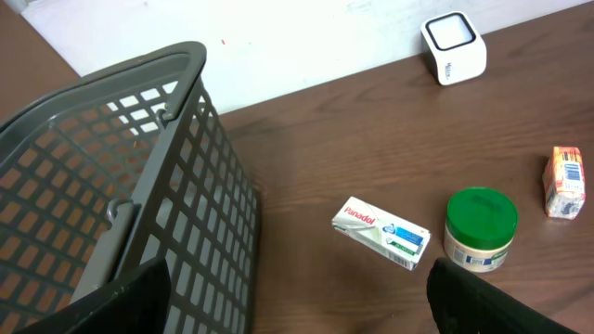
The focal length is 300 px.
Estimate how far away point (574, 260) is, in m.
0.332
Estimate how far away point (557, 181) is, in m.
0.344
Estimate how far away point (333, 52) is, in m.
0.667
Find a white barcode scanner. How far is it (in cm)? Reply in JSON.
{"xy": [455, 49], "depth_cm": 54.0}
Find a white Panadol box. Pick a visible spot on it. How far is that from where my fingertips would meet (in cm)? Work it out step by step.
Where the fingertips would meet: pixel (296, 273), depth: about 9.5 cm
White Panadol box: pixel (380, 230), depth: about 39.1 cm
Forward = object depth - fingertip depth = 39.1 - 9.5 = 29.6 cm
Right of the fingertips: about 10.7 cm
Down from the fingertips: about 4.9 cm
Total distance = sqrt(forward^2 + right^2 + down^2) = sqrt(29.6^2 + 10.7^2 + 4.9^2) = 31.9 cm
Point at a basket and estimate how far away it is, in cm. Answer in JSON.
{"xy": [109, 168], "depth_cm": 46.1}
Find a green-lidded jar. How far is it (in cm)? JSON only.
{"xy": [481, 218], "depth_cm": 30.7}
